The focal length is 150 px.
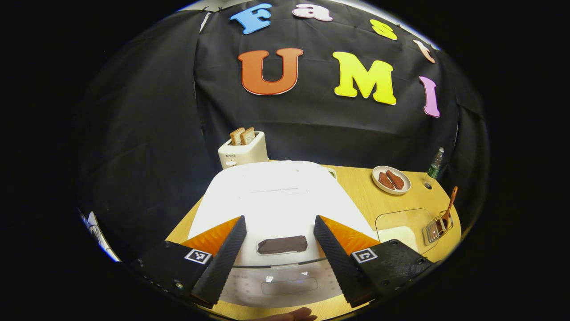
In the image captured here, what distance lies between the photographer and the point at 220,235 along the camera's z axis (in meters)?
0.10

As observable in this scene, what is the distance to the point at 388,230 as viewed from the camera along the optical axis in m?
0.26

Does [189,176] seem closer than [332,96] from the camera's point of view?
No

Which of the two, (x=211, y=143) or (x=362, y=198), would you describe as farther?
(x=211, y=143)

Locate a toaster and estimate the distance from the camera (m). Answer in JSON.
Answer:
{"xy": [242, 149], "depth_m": 0.409}

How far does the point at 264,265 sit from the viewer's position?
100 millimetres

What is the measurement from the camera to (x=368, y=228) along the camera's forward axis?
128 mm

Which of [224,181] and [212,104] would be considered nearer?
[224,181]

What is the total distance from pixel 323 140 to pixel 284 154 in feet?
0.68

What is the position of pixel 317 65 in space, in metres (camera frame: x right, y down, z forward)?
(0.152, -0.508, 0.490)

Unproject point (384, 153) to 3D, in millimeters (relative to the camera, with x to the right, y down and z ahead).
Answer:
(546, -62, 631)

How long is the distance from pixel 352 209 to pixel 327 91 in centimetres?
59.4

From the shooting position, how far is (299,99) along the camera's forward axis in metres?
0.58

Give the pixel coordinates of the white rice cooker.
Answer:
(276, 196)

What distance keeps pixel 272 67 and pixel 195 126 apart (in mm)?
505

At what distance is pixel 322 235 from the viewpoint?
0.12 m

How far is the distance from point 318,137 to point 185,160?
68.9 centimetres

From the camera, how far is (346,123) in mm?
602

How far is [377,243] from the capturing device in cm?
7.5
